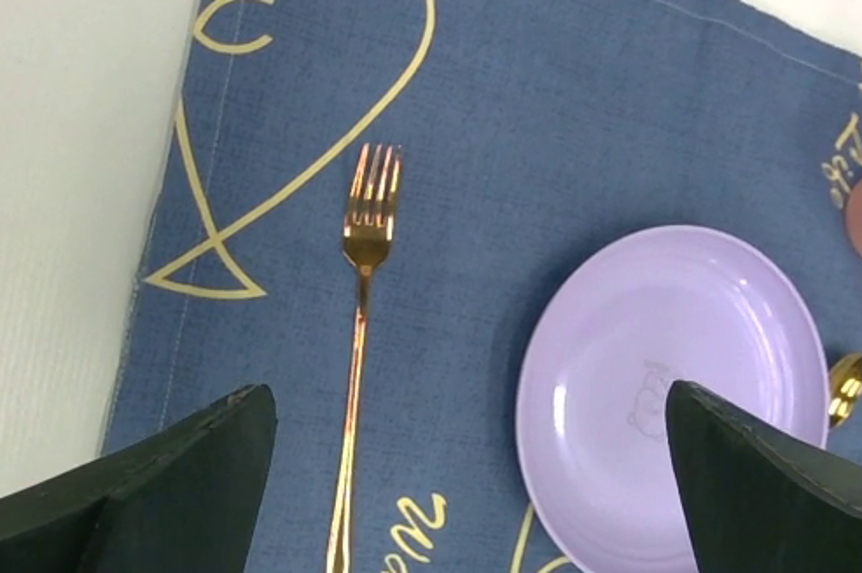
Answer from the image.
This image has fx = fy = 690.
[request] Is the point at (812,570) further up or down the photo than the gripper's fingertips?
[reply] down
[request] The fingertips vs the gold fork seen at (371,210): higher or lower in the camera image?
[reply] lower
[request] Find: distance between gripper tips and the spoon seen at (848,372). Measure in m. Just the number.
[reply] 0.353
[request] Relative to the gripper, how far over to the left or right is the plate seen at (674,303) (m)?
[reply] right by 0.115
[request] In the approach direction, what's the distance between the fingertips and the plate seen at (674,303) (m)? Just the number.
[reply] 0.170
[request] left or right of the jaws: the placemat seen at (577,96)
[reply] right
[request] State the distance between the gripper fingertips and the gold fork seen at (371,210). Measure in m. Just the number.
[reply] 0.199
